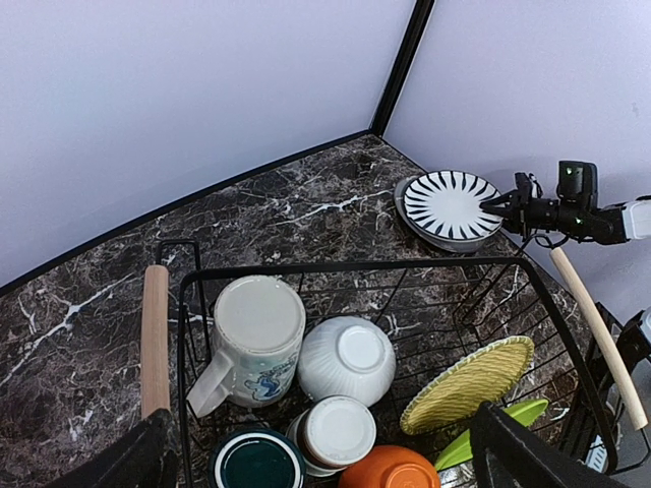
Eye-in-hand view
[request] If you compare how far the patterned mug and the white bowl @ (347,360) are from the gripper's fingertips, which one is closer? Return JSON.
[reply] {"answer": "patterned mug"}
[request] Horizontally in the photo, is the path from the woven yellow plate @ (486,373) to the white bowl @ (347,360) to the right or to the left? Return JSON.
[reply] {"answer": "left"}
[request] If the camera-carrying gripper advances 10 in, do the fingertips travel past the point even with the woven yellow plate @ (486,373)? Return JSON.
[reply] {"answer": true}
